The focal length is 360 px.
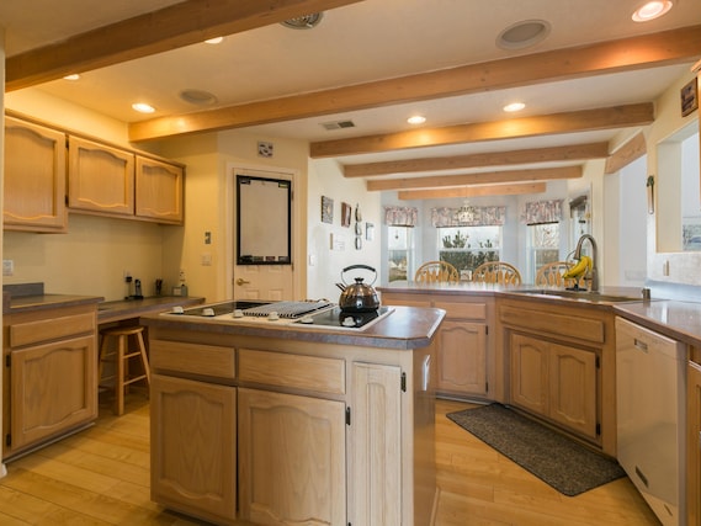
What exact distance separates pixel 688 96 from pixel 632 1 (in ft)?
3.40

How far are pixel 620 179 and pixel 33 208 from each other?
5665 millimetres

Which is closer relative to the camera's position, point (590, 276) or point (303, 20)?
point (303, 20)

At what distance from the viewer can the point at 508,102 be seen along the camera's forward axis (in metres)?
3.03

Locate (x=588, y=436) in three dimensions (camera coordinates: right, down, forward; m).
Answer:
(1.41, 1.03, 2.12)

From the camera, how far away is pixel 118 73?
2561 mm

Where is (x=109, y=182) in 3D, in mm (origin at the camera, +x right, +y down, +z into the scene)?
(-1952, -649, 2968)

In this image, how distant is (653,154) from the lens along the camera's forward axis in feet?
9.57

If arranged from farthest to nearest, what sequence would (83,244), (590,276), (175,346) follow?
(83,244), (590,276), (175,346)

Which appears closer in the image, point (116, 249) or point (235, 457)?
point (235, 457)

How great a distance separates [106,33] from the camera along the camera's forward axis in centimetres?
202

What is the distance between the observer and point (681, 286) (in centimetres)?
246

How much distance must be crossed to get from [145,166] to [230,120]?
92cm

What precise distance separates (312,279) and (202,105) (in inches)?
80.6

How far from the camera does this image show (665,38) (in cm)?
199

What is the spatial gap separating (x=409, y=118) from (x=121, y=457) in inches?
134

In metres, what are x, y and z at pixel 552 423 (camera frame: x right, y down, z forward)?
(1.34, 1.06, 2.38)

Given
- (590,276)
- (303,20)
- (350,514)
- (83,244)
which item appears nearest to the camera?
(350,514)

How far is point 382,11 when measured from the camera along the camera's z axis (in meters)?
1.87

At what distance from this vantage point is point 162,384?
5.18 ft

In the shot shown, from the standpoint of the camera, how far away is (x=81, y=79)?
2.64m

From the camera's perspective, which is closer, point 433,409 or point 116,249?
point 433,409

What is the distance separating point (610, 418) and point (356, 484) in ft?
5.29
